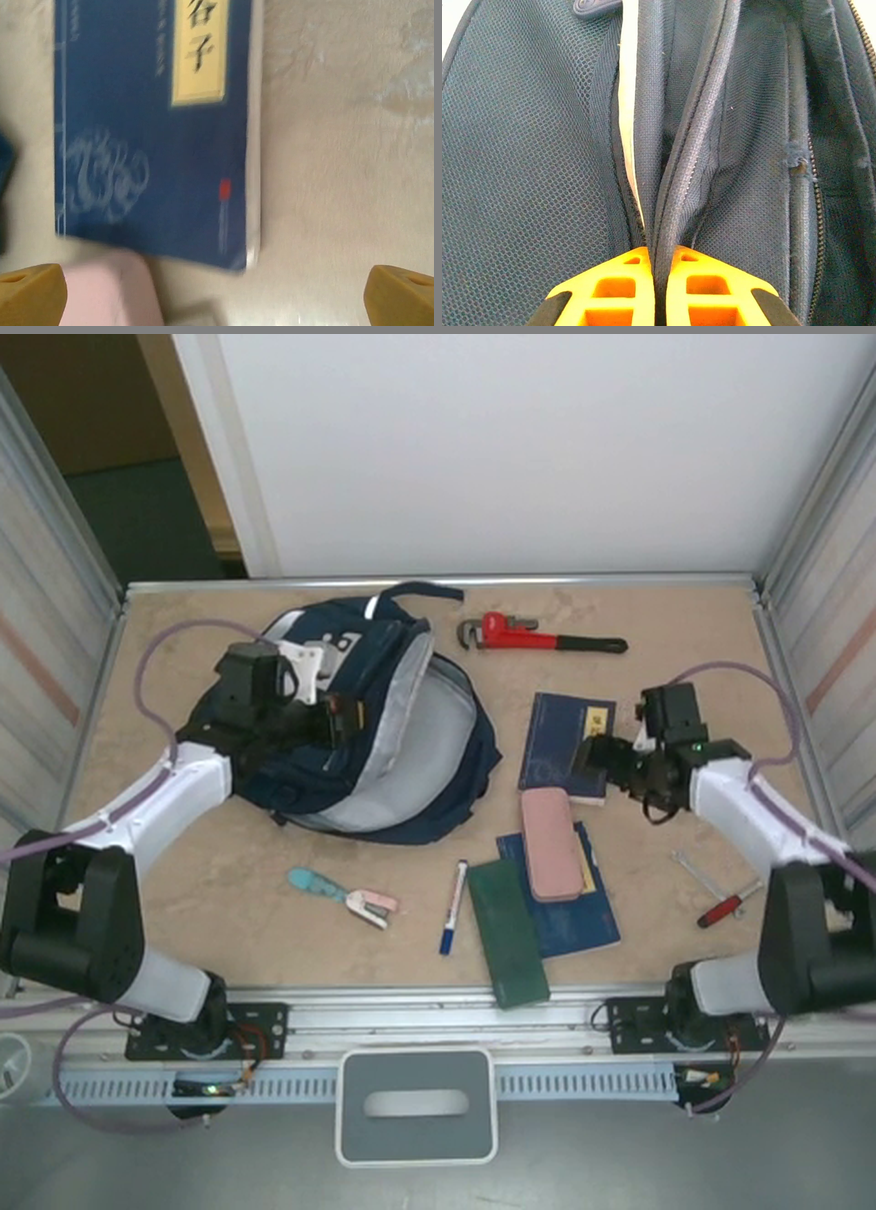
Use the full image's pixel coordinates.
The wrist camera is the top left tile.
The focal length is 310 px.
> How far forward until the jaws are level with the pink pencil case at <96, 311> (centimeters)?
It's 3.5 cm.
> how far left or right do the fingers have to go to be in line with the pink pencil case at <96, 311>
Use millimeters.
59 mm left, more or less.
